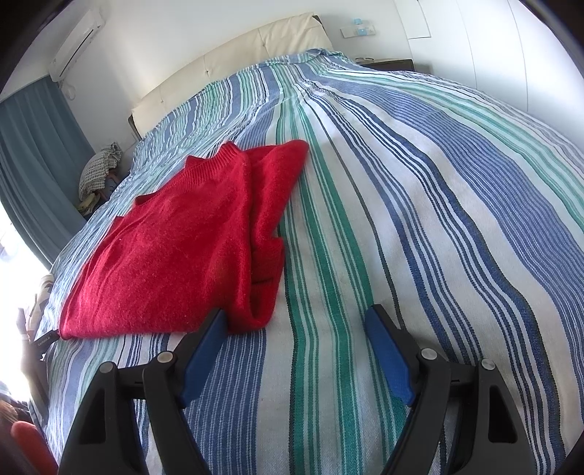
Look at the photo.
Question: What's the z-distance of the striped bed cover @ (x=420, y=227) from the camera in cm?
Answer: 10.7 centimeters.

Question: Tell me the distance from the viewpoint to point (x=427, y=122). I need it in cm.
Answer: The depth is 15.3 centimeters.

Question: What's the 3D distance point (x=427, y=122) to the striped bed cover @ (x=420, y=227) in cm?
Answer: Straight line: 12.4 centimeters.

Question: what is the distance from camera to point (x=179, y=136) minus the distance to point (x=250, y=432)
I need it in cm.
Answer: Around 97.5 centimeters, I think.

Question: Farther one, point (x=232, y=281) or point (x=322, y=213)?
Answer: Point (x=322, y=213) lies farther out.

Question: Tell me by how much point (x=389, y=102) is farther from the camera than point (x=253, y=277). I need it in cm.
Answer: Roughly 8.7 centimeters.

